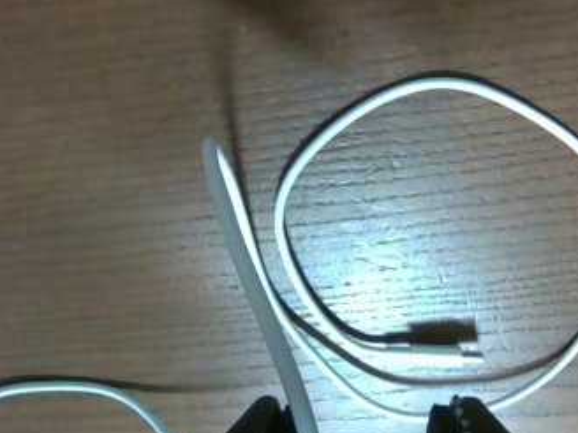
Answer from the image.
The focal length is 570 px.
Question: From where the camera sits, does the spot at pixel <531, 73> lie nearer than the spot at pixel <369, 372>? Answer yes or no.
Answer: yes

Question: From where the camera sits, does the spot at pixel <513, 198> lie nearer than the spot at pixel <524, 410>? Answer yes or no.
Answer: yes

Question: Find the distance between the spot at pixel <133, 210> and the camera. Measure in millimetres.
Answer: 176 millimeters

